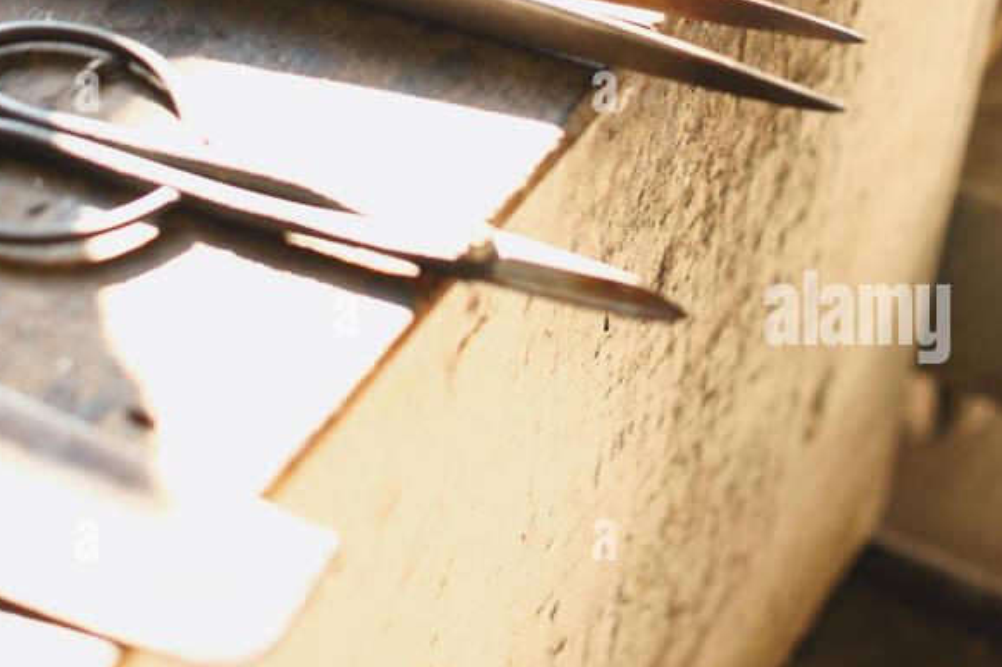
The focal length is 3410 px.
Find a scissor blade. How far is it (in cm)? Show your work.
Position in the image: (576, 280)
Endpoints: (494, 252), (683, 314)
Apparent size = √((683 - 494)² + (314 - 252)²) = 199 px
True size ≈ 4.5 cm
Depth = focal length · true size / apparent size = 3410 · 4.5 / 199 = 77.1 cm
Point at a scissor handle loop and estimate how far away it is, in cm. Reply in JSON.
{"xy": [21, 150], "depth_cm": 78.6}
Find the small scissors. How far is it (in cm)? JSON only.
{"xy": [197, 183], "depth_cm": 77.6}
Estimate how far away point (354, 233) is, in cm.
76.6
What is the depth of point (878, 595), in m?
1.436
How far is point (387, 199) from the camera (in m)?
0.782
